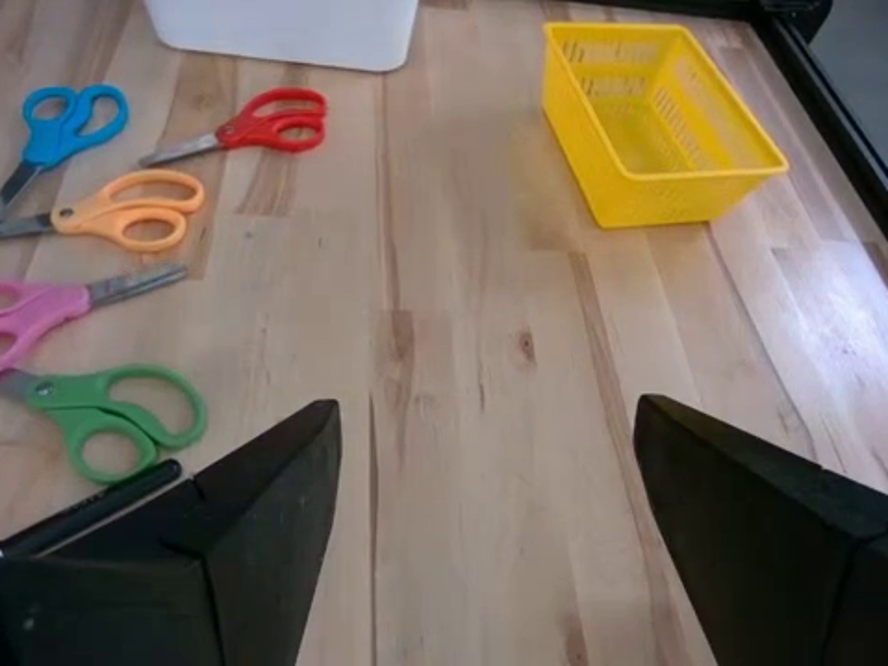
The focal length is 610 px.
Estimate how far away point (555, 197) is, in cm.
39.5
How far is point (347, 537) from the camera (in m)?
0.259
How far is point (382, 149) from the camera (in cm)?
39.7
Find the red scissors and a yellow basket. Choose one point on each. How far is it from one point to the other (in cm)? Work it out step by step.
Red scissors: at (256, 128), depth ≈ 38.2 cm
Yellow basket: at (664, 140), depth ≈ 44.1 cm
Difference in the image plane ≈ 28.0 cm
Depth difference = 44.1 − 38.2 = 5.9 cm
Straight-line distance = √(difference in the image plane² + depth difference²) = √(28.0² + 5.9²) = 28.6 cm
